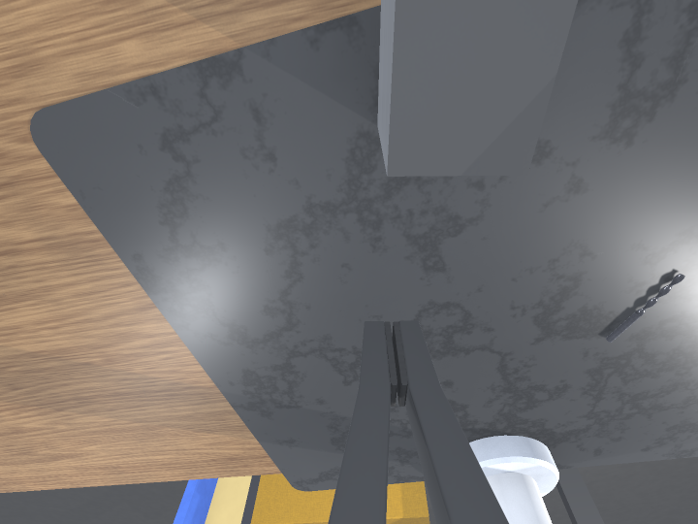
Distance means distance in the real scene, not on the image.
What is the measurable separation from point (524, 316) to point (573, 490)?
1.58 meters

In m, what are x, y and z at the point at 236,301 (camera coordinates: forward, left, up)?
(0.208, 0.068, -0.024)

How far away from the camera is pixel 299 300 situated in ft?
0.68

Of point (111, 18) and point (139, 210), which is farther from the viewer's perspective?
point (139, 210)

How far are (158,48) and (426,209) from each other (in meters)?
0.13

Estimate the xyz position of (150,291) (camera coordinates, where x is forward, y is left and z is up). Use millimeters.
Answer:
(205, 117, -17)

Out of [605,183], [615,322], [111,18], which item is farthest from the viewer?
[615,322]

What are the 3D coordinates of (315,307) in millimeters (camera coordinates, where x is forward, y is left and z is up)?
(210, 20, -27)

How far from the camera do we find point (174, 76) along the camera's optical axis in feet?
0.46

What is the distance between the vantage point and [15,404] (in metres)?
0.28

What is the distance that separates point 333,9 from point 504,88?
0.08 metres

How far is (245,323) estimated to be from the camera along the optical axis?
21.9 cm

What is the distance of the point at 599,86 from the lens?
139 millimetres

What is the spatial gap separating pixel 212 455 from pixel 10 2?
33.2cm

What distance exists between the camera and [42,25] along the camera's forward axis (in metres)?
0.13

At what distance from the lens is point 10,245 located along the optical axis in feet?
0.62

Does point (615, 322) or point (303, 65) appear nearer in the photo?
point (303, 65)

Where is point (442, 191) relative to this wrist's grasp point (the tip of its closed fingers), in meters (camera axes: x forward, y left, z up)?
(0.061, -0.032, 0.055)

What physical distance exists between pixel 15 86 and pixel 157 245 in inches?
3.31

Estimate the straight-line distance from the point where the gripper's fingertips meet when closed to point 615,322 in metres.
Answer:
0.19

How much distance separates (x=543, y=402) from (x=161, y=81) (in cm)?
30.8

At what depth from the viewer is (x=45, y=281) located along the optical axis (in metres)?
0.20

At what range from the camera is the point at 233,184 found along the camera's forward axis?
0.17 m

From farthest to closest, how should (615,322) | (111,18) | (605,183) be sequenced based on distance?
(615,322)
(605,183)
(111,18)

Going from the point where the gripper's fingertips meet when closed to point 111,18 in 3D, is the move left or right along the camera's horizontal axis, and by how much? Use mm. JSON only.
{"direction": "left", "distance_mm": 101}
